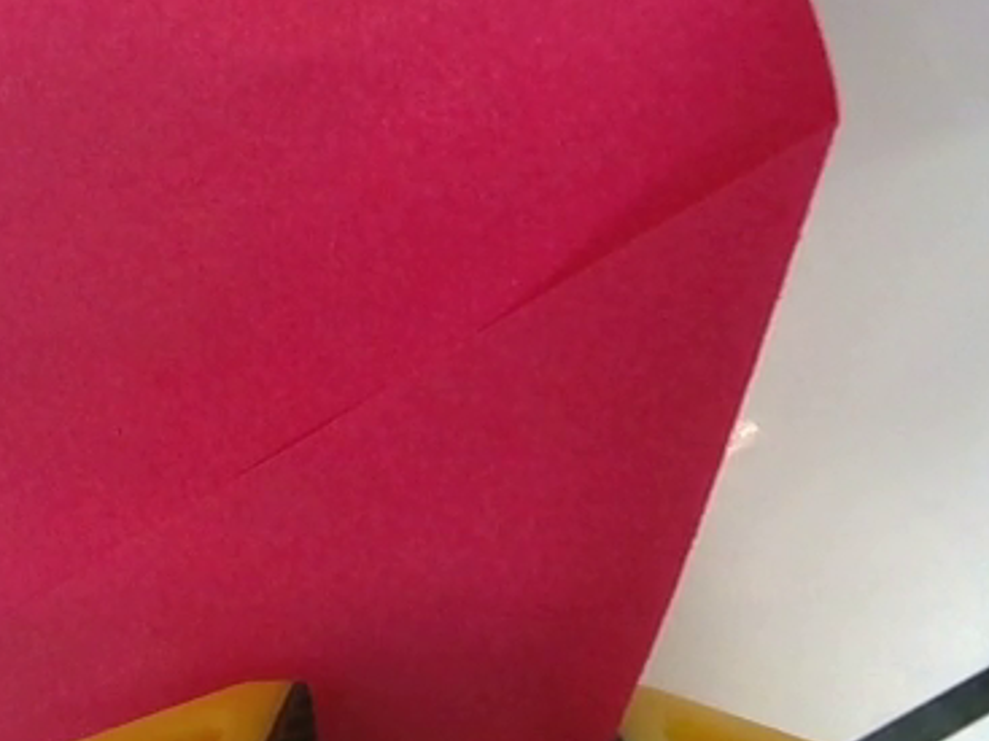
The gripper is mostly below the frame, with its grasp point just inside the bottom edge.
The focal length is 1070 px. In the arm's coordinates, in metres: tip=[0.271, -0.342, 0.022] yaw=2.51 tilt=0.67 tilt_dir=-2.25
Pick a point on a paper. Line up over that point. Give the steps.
Paper: at (195, 286)
Going straight down, the gripper lands at: (445, 727)
Error right in the picture ≈ -0.023 m
Error up in the picture ≈ 0.039 m
Picture right, in the arm's axes = (cos(yaw), sin(yaw)) = (cos(2.51), sin(2.51)) = (-0.807, 0.590)
Picture up, in the arm's axes = (-sin(yaw), cos(yaw)) = (-0.590, -0.807)
Move = error right · picture right + error up · picture up = -0.023 · (-0.807, 0.590) + 0.039 · (-0.590, -0.807) = (-0.004, -0.045) m
New position = tip + move = (0.271, -0.342) + (-0.004, -0.045) = (0.267, -0.387) m
Distance to move = √((-0.004)² + (-0.045)²) = 0.045 m
Already lined up (within 0.02 m)? 0.045 ≥ 0.02, so no
